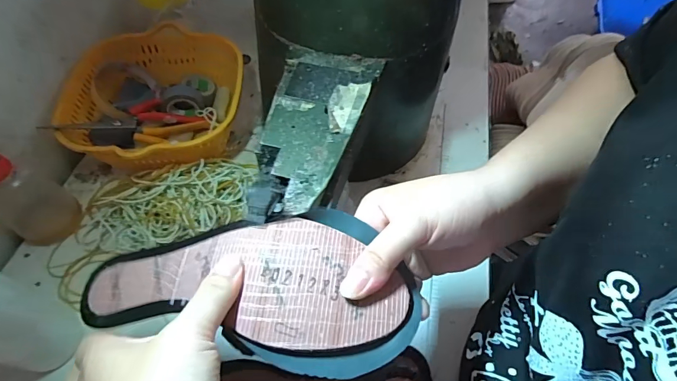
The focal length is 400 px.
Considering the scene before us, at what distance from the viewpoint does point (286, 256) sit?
244 millimetres

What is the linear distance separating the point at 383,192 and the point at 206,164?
10.56 inches

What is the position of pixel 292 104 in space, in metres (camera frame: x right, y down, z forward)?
(-0.038, -0.071, 0.327)

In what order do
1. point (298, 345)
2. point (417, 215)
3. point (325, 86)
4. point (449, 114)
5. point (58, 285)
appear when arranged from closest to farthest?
point (298, 345) → point (417, 215) → point (325, 86) → point (58, 285) → point (449, 114)

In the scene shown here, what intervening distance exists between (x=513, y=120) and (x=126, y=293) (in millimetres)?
983

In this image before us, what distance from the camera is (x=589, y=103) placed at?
0.306 m

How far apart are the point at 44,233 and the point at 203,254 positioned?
29.8cm

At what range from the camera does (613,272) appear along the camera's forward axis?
0.194 m

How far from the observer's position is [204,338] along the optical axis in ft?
0.623

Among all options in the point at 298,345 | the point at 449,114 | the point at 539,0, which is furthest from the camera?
the point at 539,0

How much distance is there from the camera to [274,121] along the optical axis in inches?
12.46

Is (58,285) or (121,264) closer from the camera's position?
(121,264)

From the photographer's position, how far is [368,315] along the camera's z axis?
0.762ft

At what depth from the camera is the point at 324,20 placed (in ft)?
1.097

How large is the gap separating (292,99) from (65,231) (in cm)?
32.1

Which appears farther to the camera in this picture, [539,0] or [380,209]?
[539,0]

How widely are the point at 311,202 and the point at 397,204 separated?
0.061 meters

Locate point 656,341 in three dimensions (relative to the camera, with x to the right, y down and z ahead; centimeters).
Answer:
(14.5, 6.9, 17.9)

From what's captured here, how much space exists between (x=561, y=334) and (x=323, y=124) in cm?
21.5

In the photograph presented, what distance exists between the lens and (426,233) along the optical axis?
0.236 m

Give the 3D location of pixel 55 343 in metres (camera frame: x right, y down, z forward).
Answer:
(-0.252, 0.136, 0.355)

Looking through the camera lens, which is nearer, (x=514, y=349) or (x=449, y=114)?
(x=514, y=349)

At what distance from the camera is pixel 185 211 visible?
444mm
